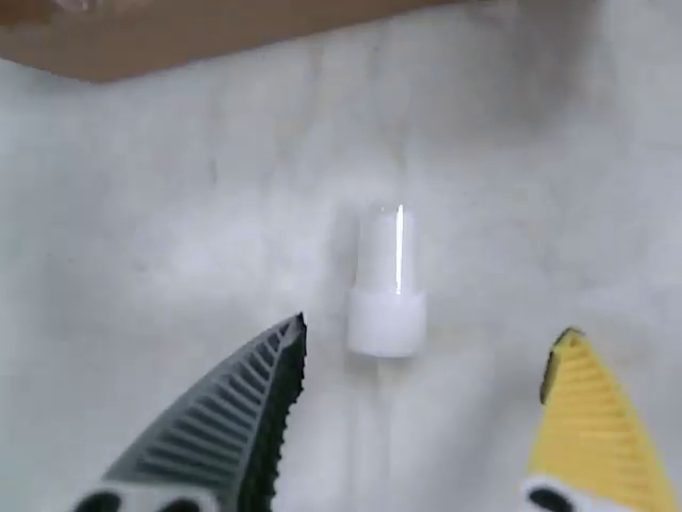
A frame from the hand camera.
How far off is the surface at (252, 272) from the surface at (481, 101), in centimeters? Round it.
About 9 centimeters
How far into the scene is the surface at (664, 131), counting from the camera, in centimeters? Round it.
About 14 centimeters
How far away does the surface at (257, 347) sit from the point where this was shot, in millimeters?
About 117 millimeters
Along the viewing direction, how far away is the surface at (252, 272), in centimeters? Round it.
About 16 centimeters
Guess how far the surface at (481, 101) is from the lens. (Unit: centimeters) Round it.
About 15 centimeters
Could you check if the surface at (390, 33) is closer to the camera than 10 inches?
Yes
